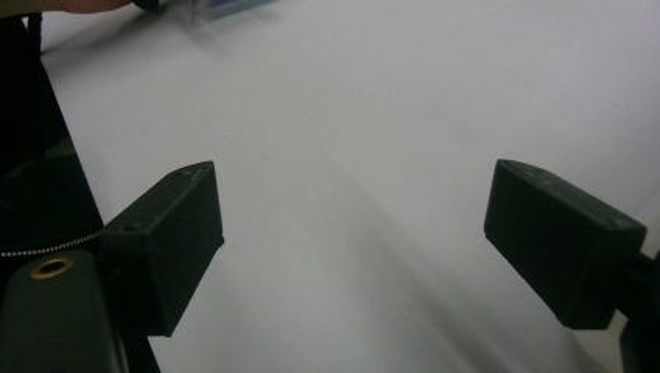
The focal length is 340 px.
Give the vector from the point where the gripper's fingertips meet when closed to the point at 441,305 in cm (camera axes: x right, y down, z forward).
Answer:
(3.8, 4.4, 2.9)

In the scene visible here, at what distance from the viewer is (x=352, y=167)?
0.19m

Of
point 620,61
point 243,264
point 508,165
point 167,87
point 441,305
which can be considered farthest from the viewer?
point 167,87

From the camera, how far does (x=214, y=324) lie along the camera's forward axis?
0.16 metres

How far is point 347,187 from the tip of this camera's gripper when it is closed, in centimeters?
7.4

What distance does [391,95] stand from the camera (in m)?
0.22

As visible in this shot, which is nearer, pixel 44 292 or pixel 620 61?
pixel 44 292

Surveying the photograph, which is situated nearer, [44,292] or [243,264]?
[44,292]

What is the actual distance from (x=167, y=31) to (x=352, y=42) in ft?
0.64

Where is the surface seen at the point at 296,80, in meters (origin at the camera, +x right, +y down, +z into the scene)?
(-0.024, -0.078, 0.247)

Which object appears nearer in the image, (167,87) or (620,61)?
(620,61)

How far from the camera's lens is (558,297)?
0.254 feet

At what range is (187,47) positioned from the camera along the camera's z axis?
307mm

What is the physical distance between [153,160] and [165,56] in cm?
12.7

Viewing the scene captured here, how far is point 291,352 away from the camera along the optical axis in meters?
0.14

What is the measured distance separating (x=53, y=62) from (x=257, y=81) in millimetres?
250

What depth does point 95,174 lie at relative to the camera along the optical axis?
0.777 feet

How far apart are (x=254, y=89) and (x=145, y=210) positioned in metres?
0.20

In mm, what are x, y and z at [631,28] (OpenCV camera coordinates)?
(186, -97, 207)

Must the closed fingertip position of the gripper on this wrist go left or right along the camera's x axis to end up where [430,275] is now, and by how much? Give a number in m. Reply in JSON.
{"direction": "right", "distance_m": 0.036}

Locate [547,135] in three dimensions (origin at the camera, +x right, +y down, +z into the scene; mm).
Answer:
(114, -26, 177)

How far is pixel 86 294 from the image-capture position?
0.06m

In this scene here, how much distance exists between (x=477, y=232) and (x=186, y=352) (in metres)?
0.14

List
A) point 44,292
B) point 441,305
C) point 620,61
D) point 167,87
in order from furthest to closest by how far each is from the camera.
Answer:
point 167,87 > point 620,61 > point 441,305 > point 44,292

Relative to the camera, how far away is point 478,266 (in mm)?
147

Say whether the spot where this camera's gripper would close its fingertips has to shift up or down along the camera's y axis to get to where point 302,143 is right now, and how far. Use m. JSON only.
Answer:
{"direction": "up", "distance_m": 0.033}

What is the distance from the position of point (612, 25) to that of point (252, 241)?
257 millimetres
